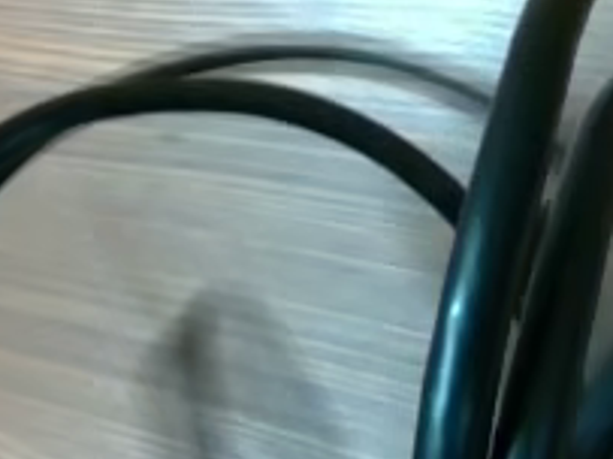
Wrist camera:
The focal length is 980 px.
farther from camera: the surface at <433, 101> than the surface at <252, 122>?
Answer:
no
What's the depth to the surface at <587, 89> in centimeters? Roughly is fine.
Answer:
21 cm
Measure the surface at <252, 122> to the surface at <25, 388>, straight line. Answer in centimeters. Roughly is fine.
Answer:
13 cm
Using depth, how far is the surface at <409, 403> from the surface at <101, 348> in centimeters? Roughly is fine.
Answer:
11 cm
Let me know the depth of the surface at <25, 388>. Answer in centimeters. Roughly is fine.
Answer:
34 cm
